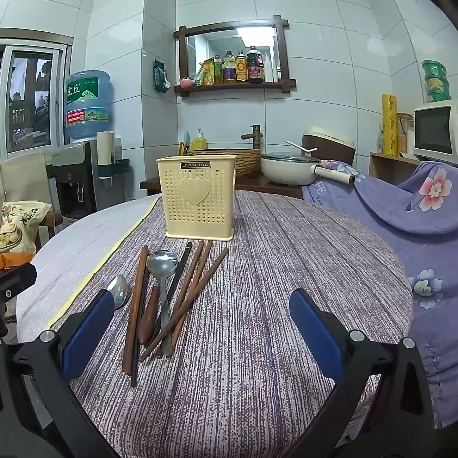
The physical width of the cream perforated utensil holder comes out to 13.1 centimetres.
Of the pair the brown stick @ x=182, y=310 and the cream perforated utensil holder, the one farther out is the cream perforated utensil holder.
